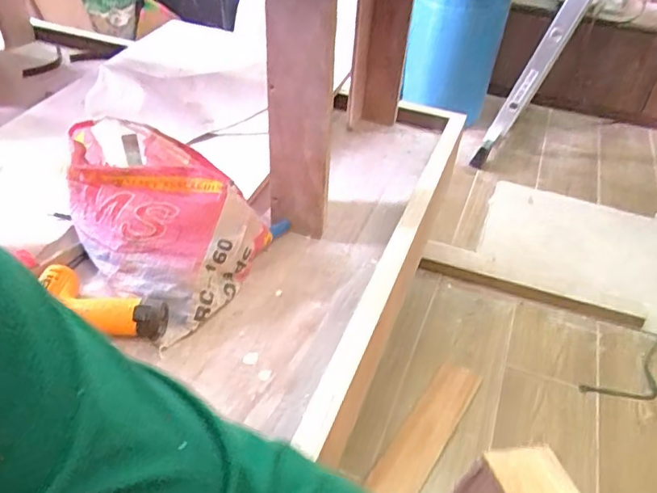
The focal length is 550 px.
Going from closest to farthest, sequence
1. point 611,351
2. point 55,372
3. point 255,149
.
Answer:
point 55,372
point 255,149
point 611,351

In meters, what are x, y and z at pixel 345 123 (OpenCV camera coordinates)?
(0.043, -0.302, 1.350)

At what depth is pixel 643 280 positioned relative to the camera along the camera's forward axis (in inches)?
63.15

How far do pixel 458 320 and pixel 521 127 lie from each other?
1486 millimetres

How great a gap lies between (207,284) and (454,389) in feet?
2.282

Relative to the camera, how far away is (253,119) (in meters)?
1.199

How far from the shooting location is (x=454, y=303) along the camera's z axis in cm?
145.0

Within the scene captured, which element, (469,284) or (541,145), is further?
(541,145)

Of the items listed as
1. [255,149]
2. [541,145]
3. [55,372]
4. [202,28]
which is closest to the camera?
[55,372]

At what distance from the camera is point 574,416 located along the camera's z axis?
3.933 ft

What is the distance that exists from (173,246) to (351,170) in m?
0.559

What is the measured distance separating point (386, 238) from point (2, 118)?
38.07 inches

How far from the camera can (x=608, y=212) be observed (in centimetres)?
183.4

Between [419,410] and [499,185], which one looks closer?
[419,410]

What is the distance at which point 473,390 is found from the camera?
1.252 m

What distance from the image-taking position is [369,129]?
53.71 inches

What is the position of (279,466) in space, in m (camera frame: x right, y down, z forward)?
(-0.029, 0.130, 0.324)

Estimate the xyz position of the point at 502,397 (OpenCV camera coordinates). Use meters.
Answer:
(0.390, 0.338, 1.233)

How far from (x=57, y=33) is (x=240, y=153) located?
0.857m

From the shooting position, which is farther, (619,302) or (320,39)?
(619,302)

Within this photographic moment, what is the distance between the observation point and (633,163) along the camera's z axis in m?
2.144

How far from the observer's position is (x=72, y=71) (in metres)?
1.590

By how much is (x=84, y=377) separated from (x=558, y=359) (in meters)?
1.270
